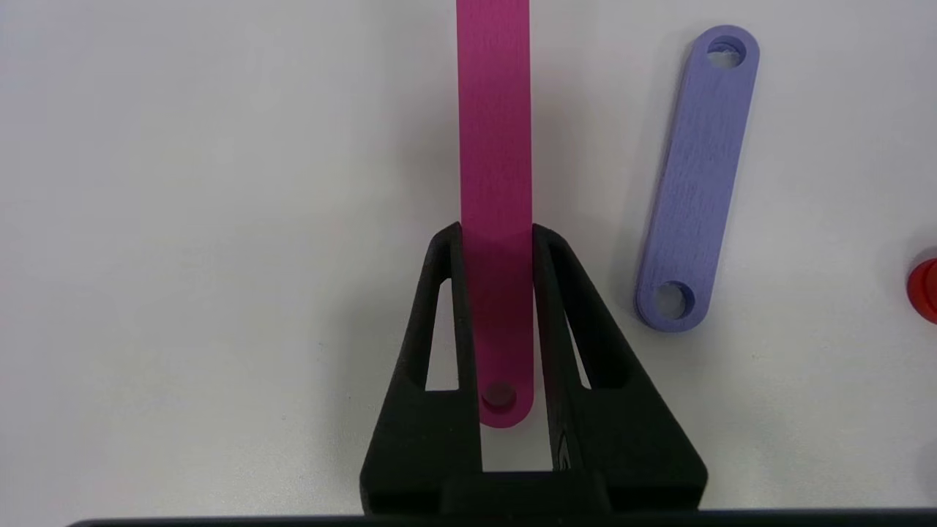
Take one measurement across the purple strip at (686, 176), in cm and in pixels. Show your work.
Actual size ~ 1.9 cm
Edges: (661, 171), (734, 186)
Apparent size = sqrt((734 - 661)**2 + (186 - 171)**2) = 75 px
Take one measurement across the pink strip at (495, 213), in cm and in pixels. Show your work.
Actual size ~ 1.7 cm
Edges: (460, 214), (531, 213)
Apparent size = sqrt((531 - 460)**2 + (214 - 213)**2) = 71 px
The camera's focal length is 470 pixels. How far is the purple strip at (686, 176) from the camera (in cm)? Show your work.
Distance from the camera = focal length * actual size / apparent size = 470 * 1.9 / 75 = 11.9 cm
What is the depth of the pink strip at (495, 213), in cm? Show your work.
Distance from the camera = focal length * actual size / apparent size = 470 * 1.7 / 71 = 11.3 cm
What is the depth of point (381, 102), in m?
0.154
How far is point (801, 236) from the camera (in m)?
0.129
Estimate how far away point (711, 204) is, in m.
0.127
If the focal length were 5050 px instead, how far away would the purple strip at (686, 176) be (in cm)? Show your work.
Distance from the camera = focal length * actual size / apparent size = 5050 * 1.9 / 75 = 127.9 cm
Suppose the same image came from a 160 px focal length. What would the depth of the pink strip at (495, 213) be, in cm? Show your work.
Distance from the camera = focal length * actual size / apparent size = 160 * 1.7 / 71 = 3.8 cm
